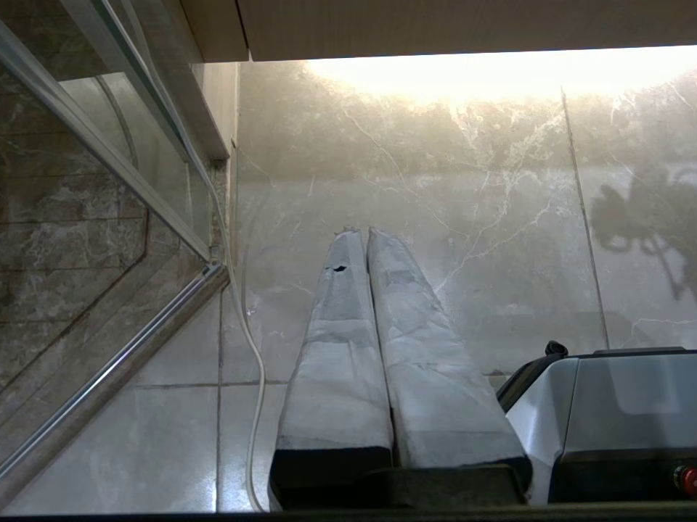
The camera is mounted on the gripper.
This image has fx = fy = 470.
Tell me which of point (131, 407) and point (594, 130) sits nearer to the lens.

Point (131, 407)

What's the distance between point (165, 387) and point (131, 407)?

2.2 in

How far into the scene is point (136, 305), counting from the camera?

27.6 in

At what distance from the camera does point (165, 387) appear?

27.5 in

